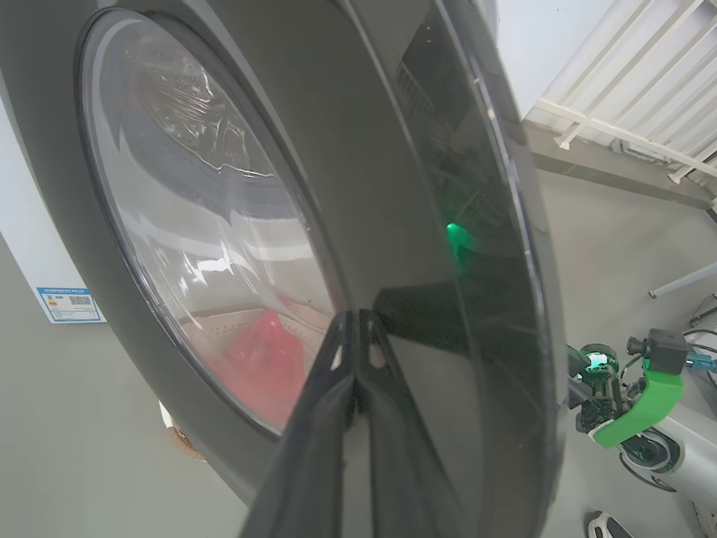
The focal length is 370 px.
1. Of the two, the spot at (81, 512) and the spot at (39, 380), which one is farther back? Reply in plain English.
The spot at (39, 380), it's more distant.
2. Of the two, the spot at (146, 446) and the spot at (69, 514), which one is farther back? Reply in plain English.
The spot at (146, 446), it's more distant.
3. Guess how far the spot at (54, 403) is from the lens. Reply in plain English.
Roughly 23in from the viewpoint.
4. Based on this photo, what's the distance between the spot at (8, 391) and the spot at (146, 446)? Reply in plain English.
10in or so.
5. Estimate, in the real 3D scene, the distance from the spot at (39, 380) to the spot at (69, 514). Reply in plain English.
Just about 9in.
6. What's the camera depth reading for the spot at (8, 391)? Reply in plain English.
23in.
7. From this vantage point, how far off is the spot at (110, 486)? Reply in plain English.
That's 22in.
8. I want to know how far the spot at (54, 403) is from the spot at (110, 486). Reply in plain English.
Looks like 7in.
